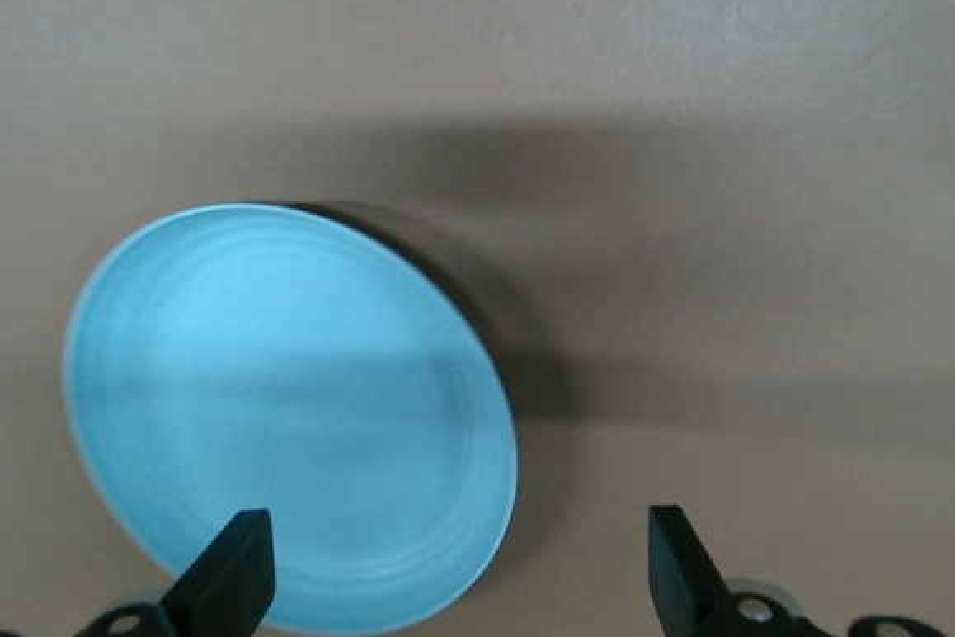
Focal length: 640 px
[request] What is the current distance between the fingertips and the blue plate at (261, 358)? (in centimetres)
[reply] About 15.4 centimeters.
